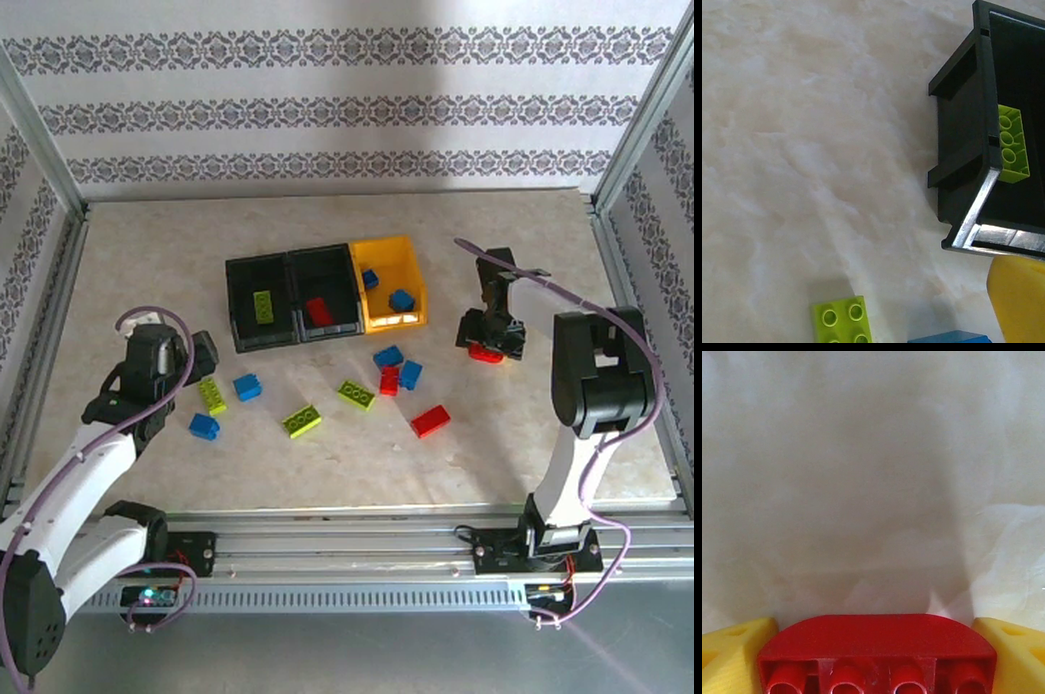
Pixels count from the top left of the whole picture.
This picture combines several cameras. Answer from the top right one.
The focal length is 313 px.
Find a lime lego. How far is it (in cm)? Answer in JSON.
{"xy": [841, 323], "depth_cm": 18.0}
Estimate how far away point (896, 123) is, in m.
0.271
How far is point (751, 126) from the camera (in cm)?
24.3
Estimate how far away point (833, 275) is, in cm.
21.1
